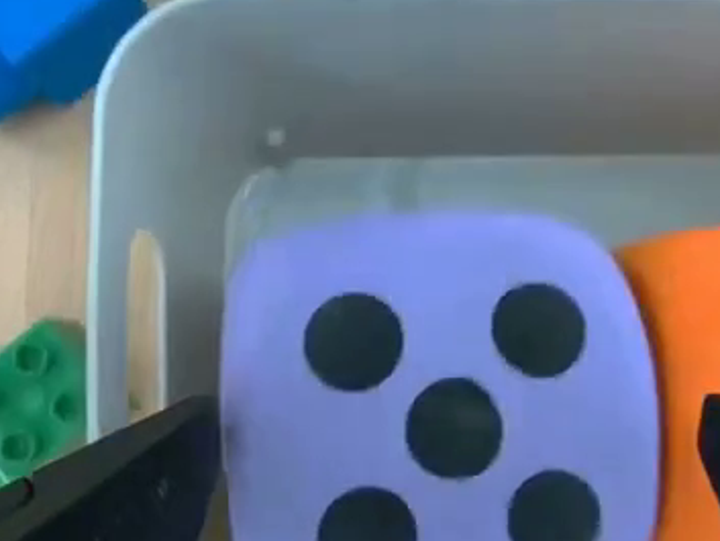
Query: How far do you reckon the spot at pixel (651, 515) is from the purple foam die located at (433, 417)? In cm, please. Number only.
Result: 4.3
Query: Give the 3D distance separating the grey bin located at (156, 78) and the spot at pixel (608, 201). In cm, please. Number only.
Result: 13.7
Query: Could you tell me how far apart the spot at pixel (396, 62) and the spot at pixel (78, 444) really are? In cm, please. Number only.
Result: 12.2
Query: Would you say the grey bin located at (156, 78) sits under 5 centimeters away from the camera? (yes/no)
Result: no
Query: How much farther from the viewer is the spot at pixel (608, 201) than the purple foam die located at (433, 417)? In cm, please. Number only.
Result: 9.1
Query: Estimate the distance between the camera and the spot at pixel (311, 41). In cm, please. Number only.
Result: 13.3
